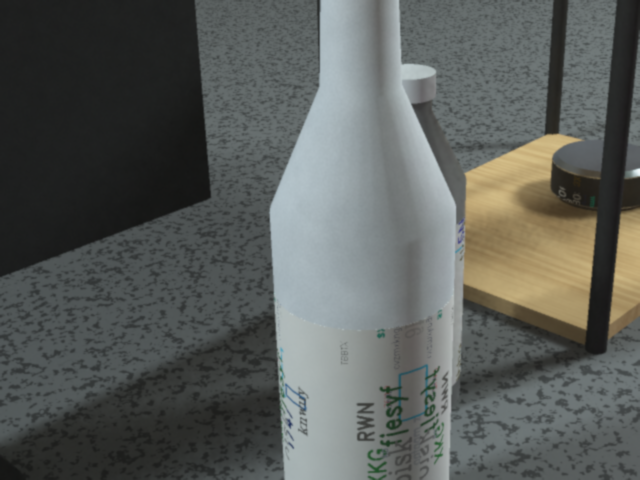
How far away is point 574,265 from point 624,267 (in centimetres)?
3.5

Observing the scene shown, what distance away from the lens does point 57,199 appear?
0.585 m

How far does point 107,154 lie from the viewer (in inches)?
23.62

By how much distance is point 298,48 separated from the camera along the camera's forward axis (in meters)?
1.382

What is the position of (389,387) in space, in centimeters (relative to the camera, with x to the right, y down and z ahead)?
(2.8, 5.9, 40.9)

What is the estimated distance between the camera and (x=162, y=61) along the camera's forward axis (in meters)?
0.609

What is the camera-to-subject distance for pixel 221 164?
98.9 centimetres

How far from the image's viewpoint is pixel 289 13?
157.7cm

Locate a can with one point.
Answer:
[585, 175]

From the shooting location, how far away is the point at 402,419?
0.418m

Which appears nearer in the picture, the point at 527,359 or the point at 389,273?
the point at 389,273

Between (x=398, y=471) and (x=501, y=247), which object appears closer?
(x=398, y=471)

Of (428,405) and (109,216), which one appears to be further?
(109,216)

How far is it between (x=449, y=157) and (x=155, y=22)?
7.58 inches

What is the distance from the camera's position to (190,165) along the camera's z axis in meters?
0.647

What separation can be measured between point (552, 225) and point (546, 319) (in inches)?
5.79

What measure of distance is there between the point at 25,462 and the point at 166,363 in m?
0.120

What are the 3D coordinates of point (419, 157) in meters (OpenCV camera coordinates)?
(0.038, -0.032, 0.390)
